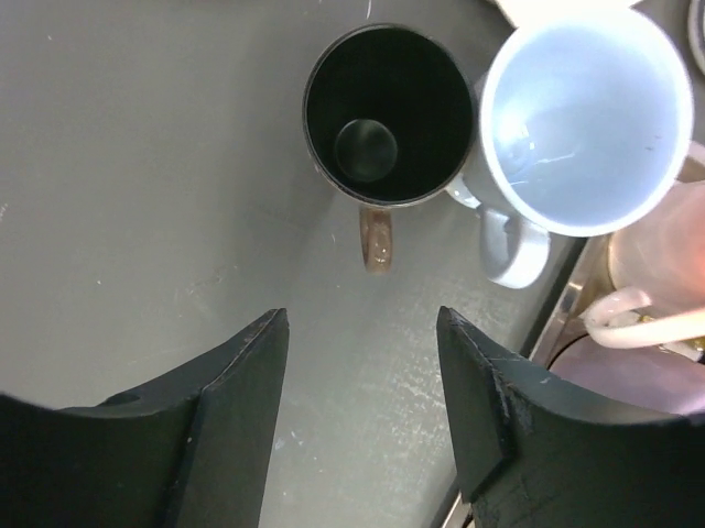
Question: In this image, is the pale blue mug near x=584, y=116 over 500 millimetres away from the camera?
Answer: no

Question: How far is the pale blue mug near x=584, y=116 from point x=594, y=241? Roughly is fine.
Answer: Estimated: 96 millimetres.

Question: is the black mug near x=387, y=116 closer than 500 millimetres to the camera
Answer: yes

Question: If I'm looking through this camera, how far away is point x=237, y=250? Roughly is fine.
Answer: Looks like 242 millimetres.

Question: Which lies at the greater depth: point x=89, y=314 or point x=473, y=348?
Answer: Point x=89, y=314 is farther.

Question: Would you say point x=594, y=241 or point x=39, y=175 is farther from the camera?
Answer: Probably point x=594, y=241.

